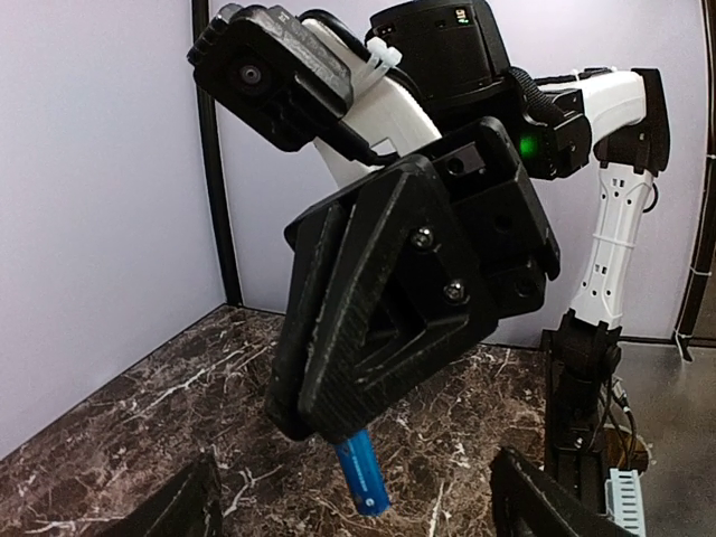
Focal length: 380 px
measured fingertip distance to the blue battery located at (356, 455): 0.5 cm
